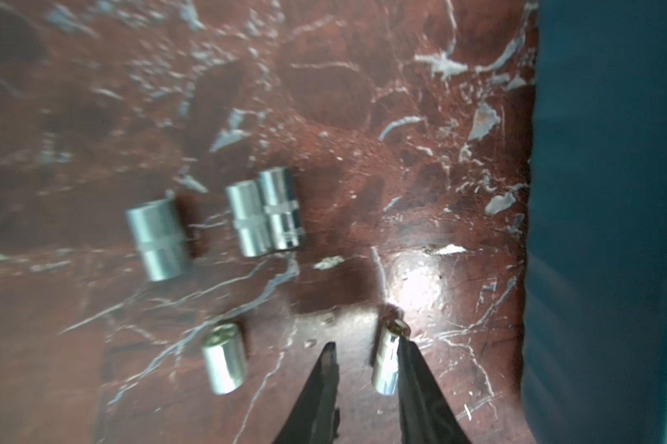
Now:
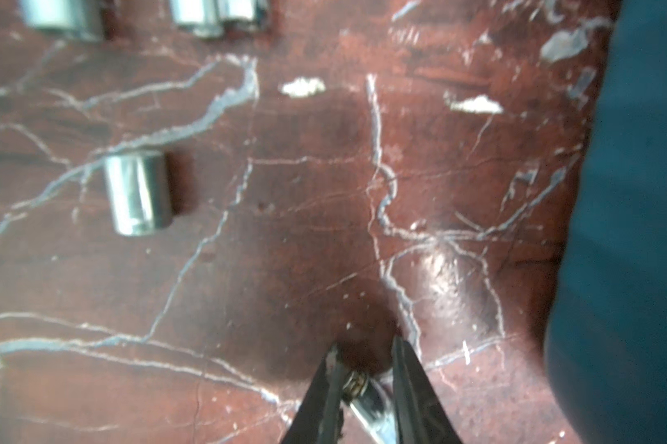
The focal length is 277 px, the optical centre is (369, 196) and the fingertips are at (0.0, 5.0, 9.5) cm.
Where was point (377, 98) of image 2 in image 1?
[380, 259]
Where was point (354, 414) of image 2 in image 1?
out of view
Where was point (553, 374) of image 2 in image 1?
[528, 423]
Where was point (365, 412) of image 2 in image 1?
out of view
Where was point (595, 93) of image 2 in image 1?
[526, 227]
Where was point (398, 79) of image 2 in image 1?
[393, 245]
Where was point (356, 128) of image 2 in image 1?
[368, 280]
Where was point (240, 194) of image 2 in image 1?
[291, 338]
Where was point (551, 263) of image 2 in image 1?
[517, 339]
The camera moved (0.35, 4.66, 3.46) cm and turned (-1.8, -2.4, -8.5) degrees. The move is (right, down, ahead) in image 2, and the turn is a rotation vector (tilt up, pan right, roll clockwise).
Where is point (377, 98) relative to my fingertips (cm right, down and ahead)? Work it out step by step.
Same point in image 1: (380, 259)
Lens distortion: small
Corrected for the turn = (380, 259) rotated by (1.8, 2.4, 8.5) degrees = (383, 252)
Shift in y = 252 - 98 = 154 px
Pixels from centre = 252 - 196 = 56 px
Depth = (focal length * move down - pixels from centre * move ahead) / shift = (277 * 4.66 - 56 * 3.46) / 154 = (1290.82 - 193.76) / 154 = 1097.06 / 154 = 7.1 cm
Right of the camera = (x - centre x) * depth / focal length = (377 - 369) * 7.1 / 277 = 0.2 cm
Down from the camera = (y - centre y) * depth / focal length = (98 - 196) * 7.1 / 277 = -2.5 cm
Offset = (right, down, depth) - fingertips = (0.2, -2.5, 7.1) - (0.0, 5.0, 9.5) = (0.2, -7.5, -2.4) cm
Between the fingers? no
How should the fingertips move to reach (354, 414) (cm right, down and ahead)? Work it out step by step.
Same point in image 1: out of view, so can't triangulate
Depth ~ 10.3 cm
Right of the camera ~ -0.5 cm
Down from the camera ~ 7.6 cm
Offset = (right, down, depth) - fingertips = (-0.5, 7.6, 10.3) - (0.0, 5.0, 9.5) = (-0.5, 2.6, 0.8) cm
Between the fingers? no
